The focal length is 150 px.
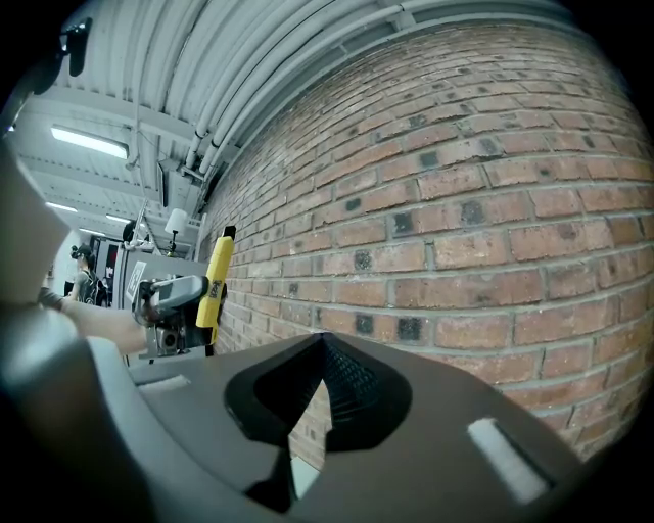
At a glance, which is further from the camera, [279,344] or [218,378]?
[279,344]

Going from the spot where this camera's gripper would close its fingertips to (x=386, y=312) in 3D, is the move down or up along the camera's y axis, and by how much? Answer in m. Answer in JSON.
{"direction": "down", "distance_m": 0.035}

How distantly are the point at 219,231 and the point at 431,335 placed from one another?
131.9 centimetres

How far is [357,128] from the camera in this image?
0.342 m

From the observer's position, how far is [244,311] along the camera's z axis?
563mm

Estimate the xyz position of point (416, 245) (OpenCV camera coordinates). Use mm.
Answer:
(144, -23, 231)

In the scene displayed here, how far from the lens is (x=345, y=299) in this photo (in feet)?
0.977

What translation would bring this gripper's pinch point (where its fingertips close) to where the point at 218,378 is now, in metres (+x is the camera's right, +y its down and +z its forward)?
(-0.035, -0.008, -0.064)

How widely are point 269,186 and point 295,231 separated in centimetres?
31.5

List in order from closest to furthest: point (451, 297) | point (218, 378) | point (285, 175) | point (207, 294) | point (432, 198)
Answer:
point (218, 378), point (207, 294), point (451, 297), point (432, 198), point (285, 175)

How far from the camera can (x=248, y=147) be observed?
1004 mm

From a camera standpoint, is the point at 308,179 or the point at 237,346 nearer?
the point at 308,179

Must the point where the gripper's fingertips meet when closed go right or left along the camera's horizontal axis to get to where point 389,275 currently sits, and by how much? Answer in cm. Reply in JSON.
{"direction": "right", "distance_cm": 11.3}

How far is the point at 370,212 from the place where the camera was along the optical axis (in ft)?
0.952

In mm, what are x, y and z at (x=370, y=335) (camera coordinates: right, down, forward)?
(77, 136, 255)

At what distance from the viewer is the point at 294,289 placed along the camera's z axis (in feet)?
1.288

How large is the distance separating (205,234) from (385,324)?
6.266 ft

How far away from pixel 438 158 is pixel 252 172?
896 millimetres

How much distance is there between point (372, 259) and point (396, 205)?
0.358 feet

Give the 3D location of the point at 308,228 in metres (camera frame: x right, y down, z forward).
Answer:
(-0.050, -0.082, 0.392)

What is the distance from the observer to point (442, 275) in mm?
200

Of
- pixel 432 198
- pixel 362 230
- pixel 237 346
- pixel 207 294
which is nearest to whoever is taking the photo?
pixel 207 294

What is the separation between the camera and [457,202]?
0.638ft

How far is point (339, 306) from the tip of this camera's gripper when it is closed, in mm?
204

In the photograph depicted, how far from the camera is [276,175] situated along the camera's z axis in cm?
56.4

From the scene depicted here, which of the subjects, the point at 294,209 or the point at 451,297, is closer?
the point at 451,297

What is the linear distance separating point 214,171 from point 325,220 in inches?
72.31
